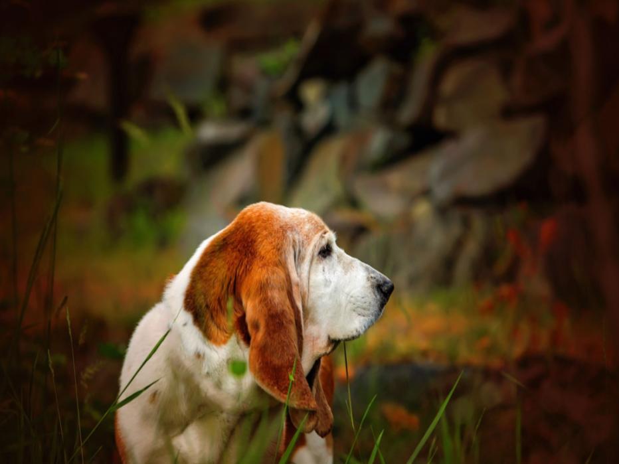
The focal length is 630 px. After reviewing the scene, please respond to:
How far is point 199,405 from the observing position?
6.89 ft

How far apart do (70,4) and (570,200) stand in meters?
6.26

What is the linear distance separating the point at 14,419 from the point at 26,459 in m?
0.27

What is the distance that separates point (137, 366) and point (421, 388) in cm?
208

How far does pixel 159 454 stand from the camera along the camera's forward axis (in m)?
2.09

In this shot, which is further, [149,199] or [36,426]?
[149,199]

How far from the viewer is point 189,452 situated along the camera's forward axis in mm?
2105

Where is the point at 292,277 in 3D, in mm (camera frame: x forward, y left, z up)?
(2159, 58, -155)

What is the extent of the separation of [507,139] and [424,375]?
3.45m

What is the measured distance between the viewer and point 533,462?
100.0 inches

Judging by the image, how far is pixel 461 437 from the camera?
3.17 m

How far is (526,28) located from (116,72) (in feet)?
24.5

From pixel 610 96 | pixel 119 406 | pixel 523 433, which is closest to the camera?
pixel 119 406

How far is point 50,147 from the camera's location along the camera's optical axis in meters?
2.77

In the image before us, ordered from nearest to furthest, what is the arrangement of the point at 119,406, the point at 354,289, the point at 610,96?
the point at 119,406 → the point at 354,289 → the point at 610,96

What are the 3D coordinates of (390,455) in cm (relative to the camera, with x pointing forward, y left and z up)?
(289, -37, -103)

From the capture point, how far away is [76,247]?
30.7 ft

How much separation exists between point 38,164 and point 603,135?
119 inches

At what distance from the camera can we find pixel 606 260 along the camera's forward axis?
1.00 meters

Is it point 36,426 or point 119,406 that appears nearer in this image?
point 119,406

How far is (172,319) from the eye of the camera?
7.08ft

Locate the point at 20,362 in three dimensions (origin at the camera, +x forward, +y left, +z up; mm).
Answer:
(2443, 1121, -507)

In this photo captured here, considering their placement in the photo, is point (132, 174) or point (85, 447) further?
point (132, 174)
